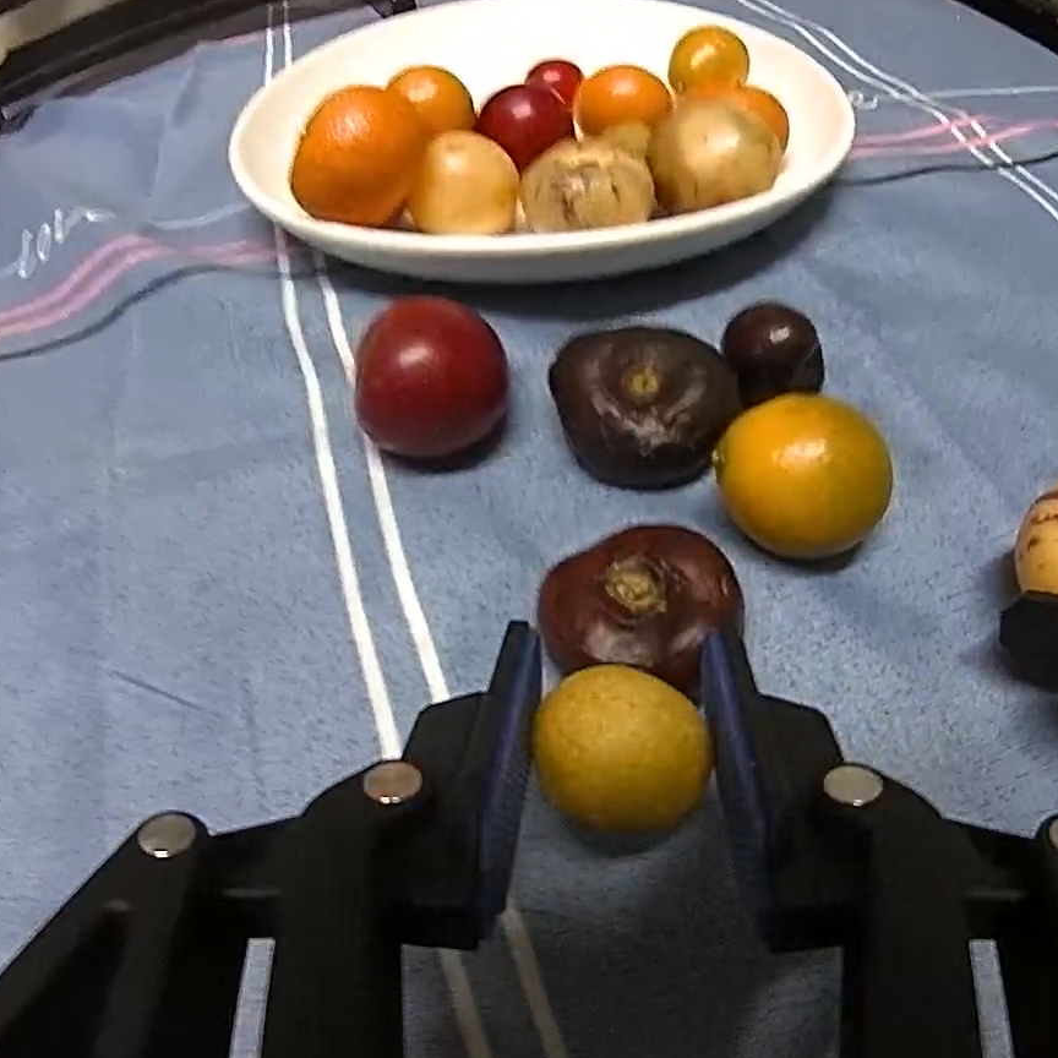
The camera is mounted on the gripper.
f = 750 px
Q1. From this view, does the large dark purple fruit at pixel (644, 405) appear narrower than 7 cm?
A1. Yes.

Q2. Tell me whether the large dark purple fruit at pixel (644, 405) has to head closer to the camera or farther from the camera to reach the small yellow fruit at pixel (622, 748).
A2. closer

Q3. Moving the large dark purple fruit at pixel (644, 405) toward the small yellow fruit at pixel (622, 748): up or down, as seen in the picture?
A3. down

